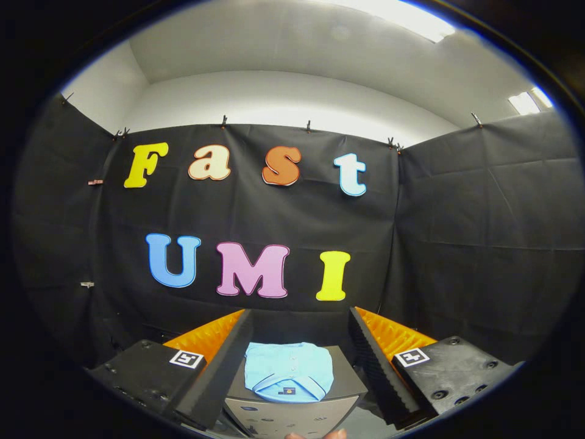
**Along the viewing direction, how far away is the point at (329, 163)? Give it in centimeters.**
103.1 cm

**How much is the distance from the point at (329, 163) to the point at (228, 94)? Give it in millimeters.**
1315 mm

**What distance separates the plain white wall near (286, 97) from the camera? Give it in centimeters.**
144.5 cm

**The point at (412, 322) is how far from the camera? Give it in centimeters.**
72.3 cm

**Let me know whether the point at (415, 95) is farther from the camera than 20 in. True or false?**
True

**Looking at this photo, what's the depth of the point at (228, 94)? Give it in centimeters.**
137.8 cm

